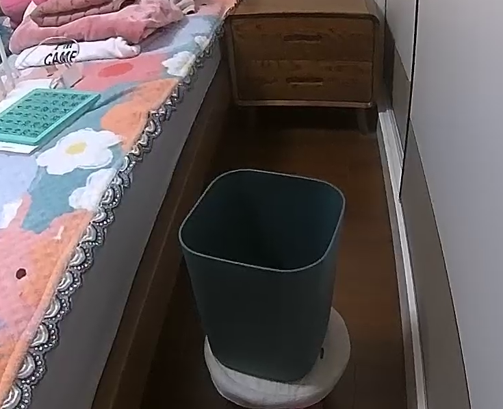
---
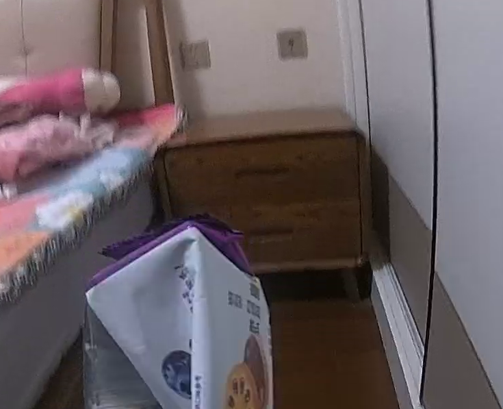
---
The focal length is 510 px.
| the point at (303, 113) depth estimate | 137 centimetres |
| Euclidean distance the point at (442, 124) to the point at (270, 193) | 62 centimetres |
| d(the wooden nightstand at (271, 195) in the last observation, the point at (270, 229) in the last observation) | 8 centimetres |
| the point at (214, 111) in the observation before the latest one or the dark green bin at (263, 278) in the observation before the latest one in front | the dark green bin at (263, 278) in the observation before the latest one |
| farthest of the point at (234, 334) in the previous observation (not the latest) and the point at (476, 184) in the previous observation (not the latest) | the point at (234, 334) in the previous observation (not the latest) |
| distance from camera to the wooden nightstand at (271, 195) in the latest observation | 119 centimetres |
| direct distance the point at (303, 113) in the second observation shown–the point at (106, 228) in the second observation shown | 69 centimetres |
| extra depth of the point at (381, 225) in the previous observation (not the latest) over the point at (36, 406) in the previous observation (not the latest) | 86 centimetres |
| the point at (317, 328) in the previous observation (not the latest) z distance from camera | 77 centimetres |
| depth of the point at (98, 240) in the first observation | 73 centimetres |
